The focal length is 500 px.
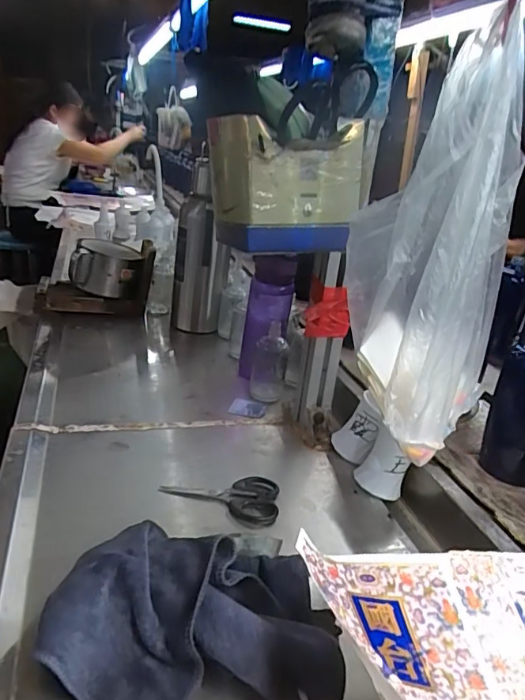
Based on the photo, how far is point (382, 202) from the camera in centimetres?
41.4

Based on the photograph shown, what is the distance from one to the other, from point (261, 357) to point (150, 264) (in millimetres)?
379

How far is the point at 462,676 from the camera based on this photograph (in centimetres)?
34.0

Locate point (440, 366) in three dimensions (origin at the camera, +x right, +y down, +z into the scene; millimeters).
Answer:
(130, 12, 366)

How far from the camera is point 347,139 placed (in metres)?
0.535

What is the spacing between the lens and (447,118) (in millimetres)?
352

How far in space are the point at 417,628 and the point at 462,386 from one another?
21.7cm

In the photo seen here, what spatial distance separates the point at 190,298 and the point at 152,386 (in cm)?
25.3

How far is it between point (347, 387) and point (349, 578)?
474 millimetres

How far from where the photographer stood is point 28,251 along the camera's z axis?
8.554 feet

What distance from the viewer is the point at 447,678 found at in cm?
33.5

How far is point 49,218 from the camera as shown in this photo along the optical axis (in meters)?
1.956

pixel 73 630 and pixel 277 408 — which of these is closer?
pixel 73 630

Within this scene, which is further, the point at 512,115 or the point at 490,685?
the point at 512,115

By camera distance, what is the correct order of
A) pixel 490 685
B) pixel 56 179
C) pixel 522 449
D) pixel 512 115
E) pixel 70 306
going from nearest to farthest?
pixel 490 685 < pixel 512 115 < pixel 522 449 < pixel 70 306 < pixel 56 179

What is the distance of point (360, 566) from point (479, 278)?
241 millimetres

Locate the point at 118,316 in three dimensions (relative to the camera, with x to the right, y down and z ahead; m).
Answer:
(-0.299, -0.070, 1.038)

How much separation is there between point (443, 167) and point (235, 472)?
1.317 ft

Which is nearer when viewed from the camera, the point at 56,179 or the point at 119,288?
the point at 119,288

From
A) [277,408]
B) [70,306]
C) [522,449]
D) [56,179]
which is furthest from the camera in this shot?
[56,179]

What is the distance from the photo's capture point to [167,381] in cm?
81.3

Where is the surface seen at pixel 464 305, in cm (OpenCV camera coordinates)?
(14.9, -3.3, 36.9)

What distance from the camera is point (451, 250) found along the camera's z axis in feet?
1.201
